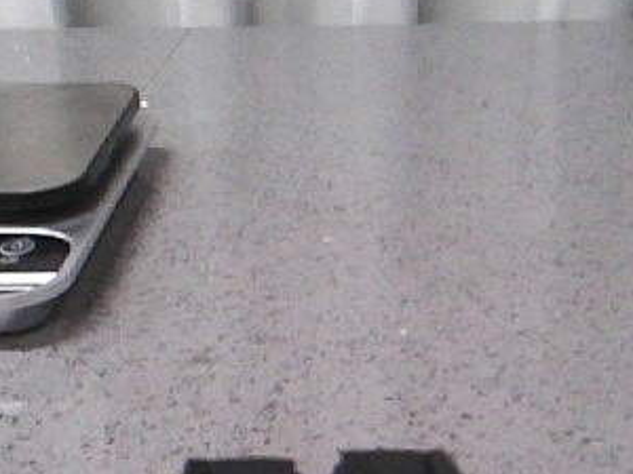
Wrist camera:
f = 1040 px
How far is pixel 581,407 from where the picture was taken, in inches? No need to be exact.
12 inches.
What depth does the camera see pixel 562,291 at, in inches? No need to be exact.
15 inches.
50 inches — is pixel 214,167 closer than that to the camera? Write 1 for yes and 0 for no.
1
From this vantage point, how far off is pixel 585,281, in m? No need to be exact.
0.38 meters.
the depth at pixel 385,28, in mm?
754 millimeters.
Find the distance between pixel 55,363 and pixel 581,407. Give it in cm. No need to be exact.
16 centimeters.
